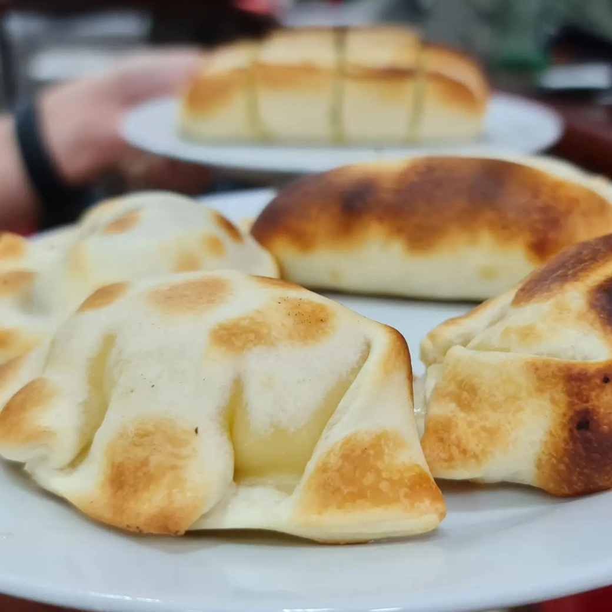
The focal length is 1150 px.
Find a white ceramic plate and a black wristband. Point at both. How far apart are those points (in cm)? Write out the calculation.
White ceramic plate: at (496, 135), depth ≈ 59.5 cm
Black wristband: at (43, 170), depth ≈ 61.1 cm
Offset across the image ≈ 23.9 cm
Depth offset = 61.1 − 59.5 = 1.6 cm
Distance = √(offset across the image² + depth offset²) = √(23.9² + 1.6²) = 24.0 cm
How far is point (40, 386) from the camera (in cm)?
35.2
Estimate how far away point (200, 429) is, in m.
0.339
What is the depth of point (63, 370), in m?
0.354
